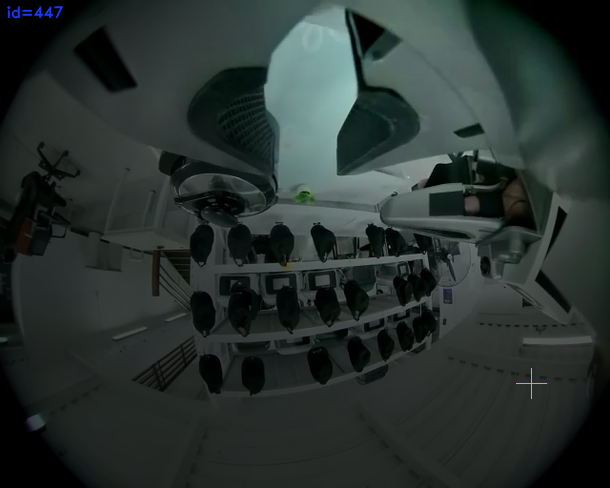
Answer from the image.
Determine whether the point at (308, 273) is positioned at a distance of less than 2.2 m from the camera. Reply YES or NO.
YES
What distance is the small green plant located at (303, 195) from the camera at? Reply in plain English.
Around 0.631 m.
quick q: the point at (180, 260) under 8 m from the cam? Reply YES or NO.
YES
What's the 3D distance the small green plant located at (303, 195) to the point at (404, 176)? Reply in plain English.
Best guess: 1.530 m.
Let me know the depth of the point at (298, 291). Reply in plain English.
Maybe 1.063 m.
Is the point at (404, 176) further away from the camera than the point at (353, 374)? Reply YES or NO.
YES
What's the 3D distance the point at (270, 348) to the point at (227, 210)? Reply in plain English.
Just about 1.461 m.
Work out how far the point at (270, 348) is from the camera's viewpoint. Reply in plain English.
Around 1.225 m.
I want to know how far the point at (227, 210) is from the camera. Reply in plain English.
It's 0.292 m away.
